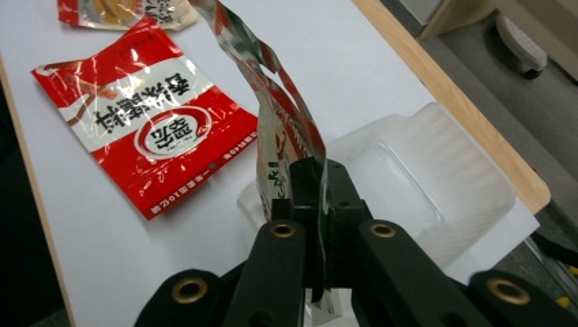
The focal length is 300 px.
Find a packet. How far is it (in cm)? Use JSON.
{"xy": [157, 124], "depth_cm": 32.5}
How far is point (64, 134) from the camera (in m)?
0.30
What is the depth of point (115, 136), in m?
0.31
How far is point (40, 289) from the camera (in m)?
0.35
